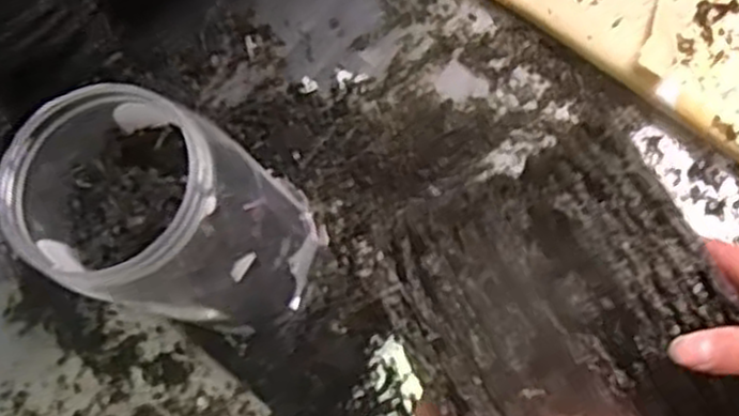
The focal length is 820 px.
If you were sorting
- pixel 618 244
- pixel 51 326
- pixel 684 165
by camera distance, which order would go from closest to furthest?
pixel 618 244, pixel 684 165, pixel 51 326

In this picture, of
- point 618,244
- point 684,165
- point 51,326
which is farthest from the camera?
point 51,326

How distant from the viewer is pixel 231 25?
716mm

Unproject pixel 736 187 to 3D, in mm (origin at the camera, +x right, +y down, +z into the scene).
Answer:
(283, -16, 594)

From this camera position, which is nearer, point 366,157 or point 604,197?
point 604,197

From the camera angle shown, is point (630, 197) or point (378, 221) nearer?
point (630, 197)

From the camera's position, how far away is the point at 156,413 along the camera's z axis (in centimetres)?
63.2

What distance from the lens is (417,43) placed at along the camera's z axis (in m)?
0.681

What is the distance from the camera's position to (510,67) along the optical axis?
2.163 feet

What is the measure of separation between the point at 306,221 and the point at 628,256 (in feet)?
0.928

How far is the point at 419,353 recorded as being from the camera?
401 mm

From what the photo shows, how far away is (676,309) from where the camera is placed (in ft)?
1.221

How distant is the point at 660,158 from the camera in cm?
61.4

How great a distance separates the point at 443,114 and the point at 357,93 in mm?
74

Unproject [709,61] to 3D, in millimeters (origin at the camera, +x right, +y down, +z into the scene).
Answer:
(265, -115, 603)

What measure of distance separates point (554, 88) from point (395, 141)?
13.6cm

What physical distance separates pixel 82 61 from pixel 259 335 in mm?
270

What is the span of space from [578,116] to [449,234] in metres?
0.266

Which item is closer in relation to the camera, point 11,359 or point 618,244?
point 618,244

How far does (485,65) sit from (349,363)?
260mm

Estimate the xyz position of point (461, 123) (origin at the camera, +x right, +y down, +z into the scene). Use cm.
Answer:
(7.5, -6.8, 65.3)

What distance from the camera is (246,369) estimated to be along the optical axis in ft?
2.082

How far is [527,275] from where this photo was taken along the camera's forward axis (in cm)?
38.3
